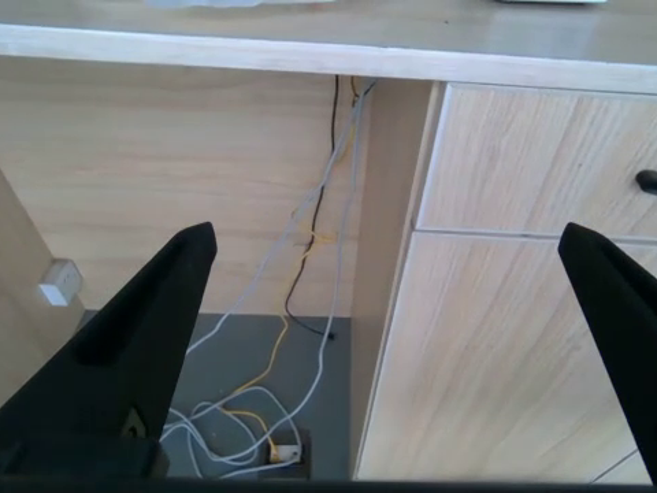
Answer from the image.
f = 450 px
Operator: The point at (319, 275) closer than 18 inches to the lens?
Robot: nope
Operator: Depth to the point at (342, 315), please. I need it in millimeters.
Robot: 1225 millimeters
